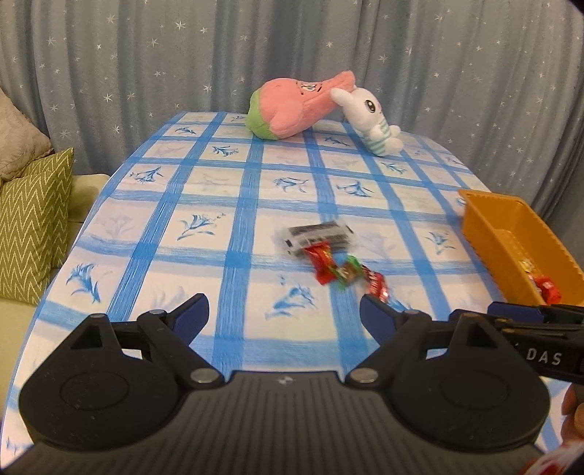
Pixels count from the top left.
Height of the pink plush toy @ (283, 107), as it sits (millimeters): 144
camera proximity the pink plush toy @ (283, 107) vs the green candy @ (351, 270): green candy
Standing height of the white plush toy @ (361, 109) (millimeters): 123
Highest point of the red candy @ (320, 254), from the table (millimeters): 21
